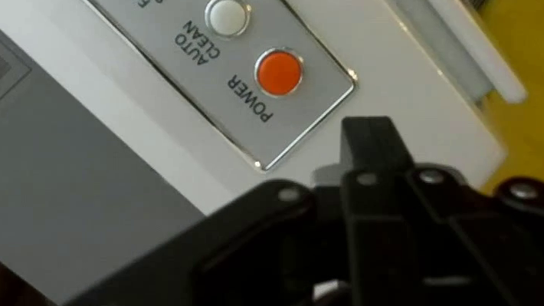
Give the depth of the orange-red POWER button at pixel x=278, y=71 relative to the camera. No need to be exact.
19cm
